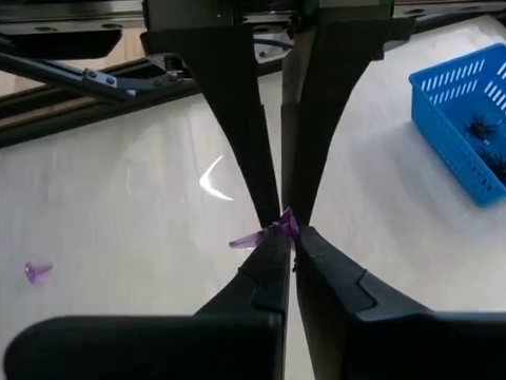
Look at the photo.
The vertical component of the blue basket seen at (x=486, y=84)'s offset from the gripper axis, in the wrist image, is 31 millimeters up.
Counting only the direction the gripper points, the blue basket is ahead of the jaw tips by 300 millimeters.
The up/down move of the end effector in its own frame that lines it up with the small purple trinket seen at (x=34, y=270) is 142 millimeters down.
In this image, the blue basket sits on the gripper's right.
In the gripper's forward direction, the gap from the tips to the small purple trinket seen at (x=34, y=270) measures 196 millimeters.
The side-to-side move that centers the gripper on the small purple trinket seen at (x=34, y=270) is 246 millimeters to the left.
